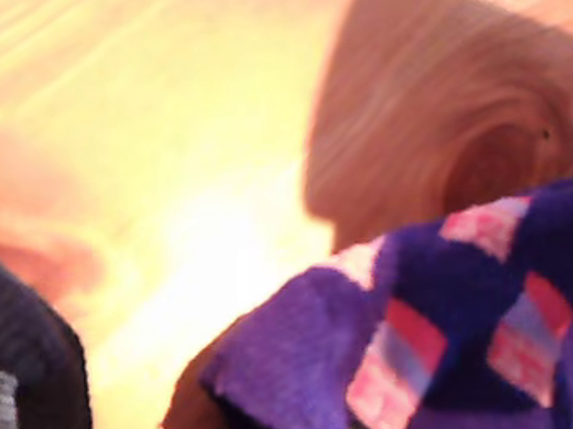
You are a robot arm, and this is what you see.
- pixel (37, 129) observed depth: 0.16 m
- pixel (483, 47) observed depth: 0.19 m
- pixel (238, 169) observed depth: 0.16 m
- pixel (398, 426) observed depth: 0.13 m
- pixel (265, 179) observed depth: 0.17 m
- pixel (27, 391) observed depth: 0.11 m
